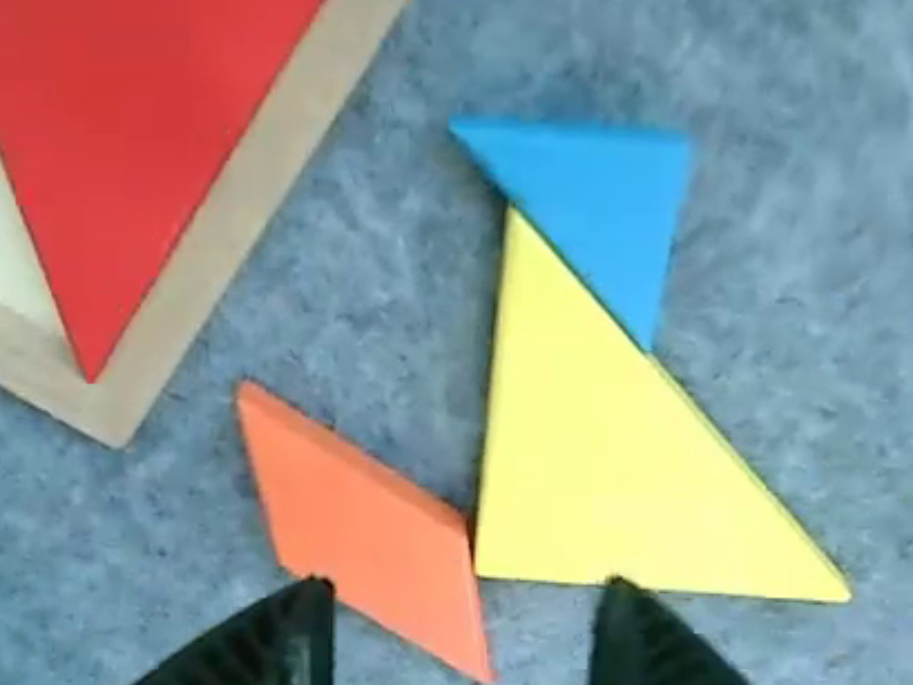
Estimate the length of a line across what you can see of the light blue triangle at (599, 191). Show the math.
Real span ~ 2.2 cm
Opposite edges: (546, 239), (666, 132)
Apparent span = sqrt((666 - 546)**2 + (239 - 132)**2) = 161 px
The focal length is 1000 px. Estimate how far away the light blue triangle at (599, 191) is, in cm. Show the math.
Distance = focal length * real span / apparent span = 1000 * 2.2 / 161 = 13.7 cm
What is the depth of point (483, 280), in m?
0.162
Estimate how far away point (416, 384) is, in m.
0.171
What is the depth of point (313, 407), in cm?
17.5
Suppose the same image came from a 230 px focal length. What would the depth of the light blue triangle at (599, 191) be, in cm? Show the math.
Distance = focal length * real span / apparent span = 230 * 2.2 / 161 = 3.1 cm
